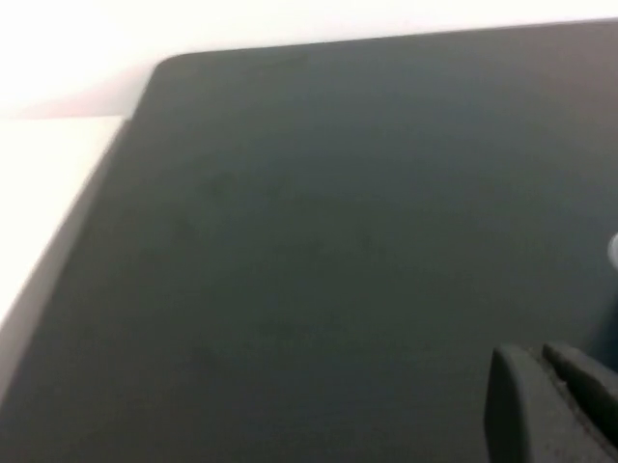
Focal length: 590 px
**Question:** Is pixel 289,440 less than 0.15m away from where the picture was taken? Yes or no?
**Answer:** no

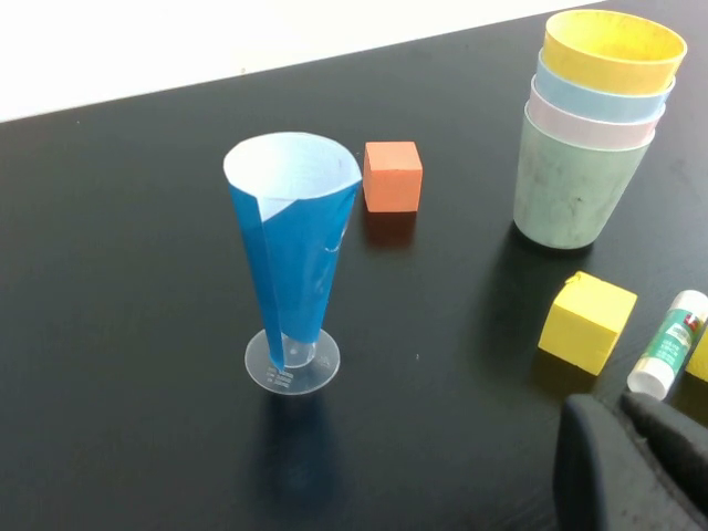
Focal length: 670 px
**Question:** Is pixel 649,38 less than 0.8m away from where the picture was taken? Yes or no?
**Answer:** yes

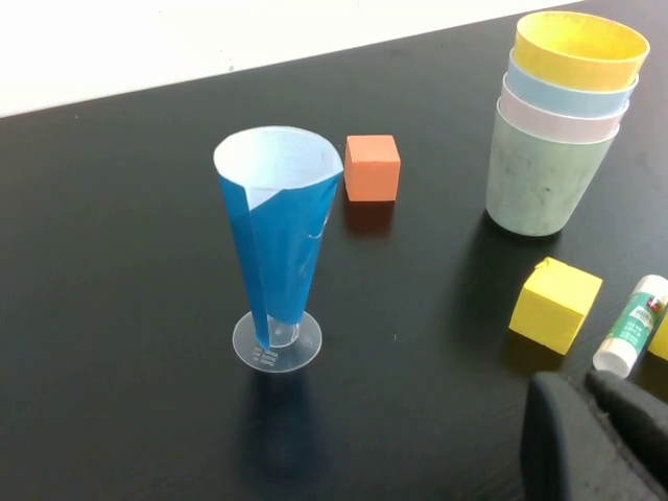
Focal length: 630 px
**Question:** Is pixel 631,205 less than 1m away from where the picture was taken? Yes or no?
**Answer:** yes

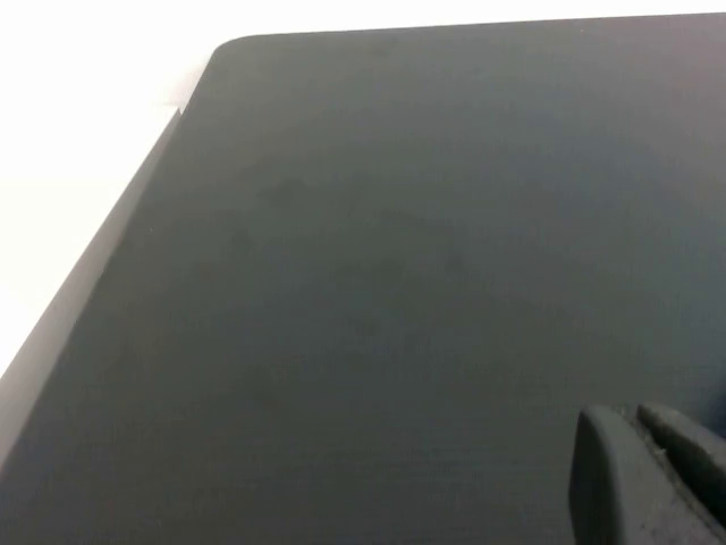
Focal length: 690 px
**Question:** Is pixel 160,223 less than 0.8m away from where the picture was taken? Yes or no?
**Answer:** yes

